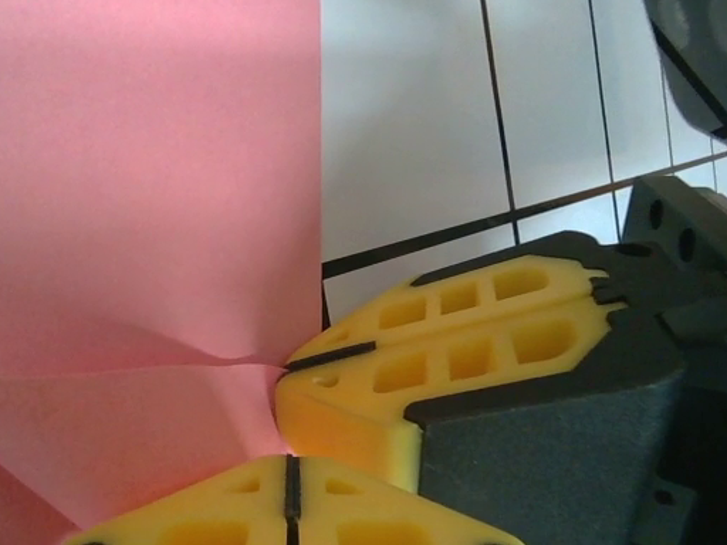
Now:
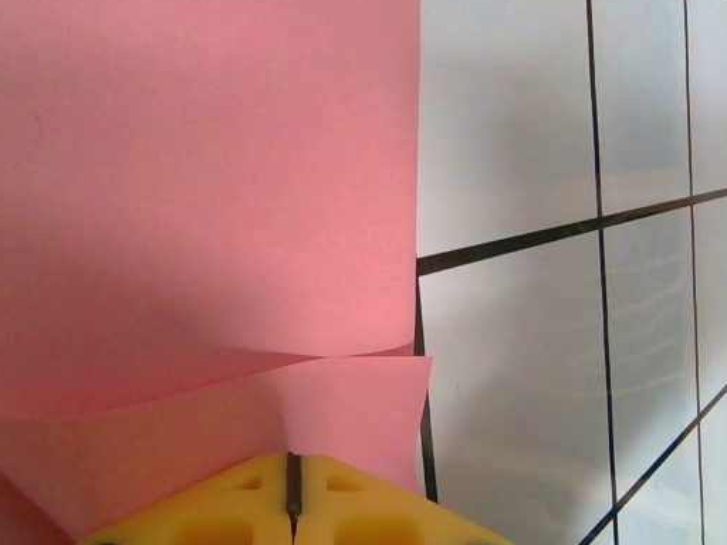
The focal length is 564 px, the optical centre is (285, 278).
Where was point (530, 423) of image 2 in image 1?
hidden
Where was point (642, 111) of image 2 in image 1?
[551, 108]
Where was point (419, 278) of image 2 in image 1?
[324, 281]
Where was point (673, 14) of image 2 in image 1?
[578, 16]
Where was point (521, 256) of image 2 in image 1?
[429, 252]
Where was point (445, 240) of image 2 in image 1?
[346, 245]
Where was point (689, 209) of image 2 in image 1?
[610, 194]
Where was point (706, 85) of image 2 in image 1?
[620, 78]
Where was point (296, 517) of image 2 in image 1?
on the gripper
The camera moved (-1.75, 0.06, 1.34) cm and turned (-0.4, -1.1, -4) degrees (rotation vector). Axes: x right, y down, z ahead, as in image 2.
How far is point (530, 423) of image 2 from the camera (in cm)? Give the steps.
Same point in image 1: hidden, so can't triangulate
Depth by eye ≈ 15.4 cm
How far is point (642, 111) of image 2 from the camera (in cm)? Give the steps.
Same point in image 1: (551, 108)
Lens distortion: small
Without the rotation = (551, 108) rotated by (0.4, 1.1, 4) degrees = (576, 122)
Shift in x = 576 - 642 = -66 px
Pixels from centre = 576 - 285 = 291 px
Depth = (focal length × move right - pixels from centre × move ahead) / shift = (564 × (-1.75) - 291 × 1.34) / (-66) = (-987 - 389.94) / (-66) = -1376.94 / (-66) = 20.9 cm
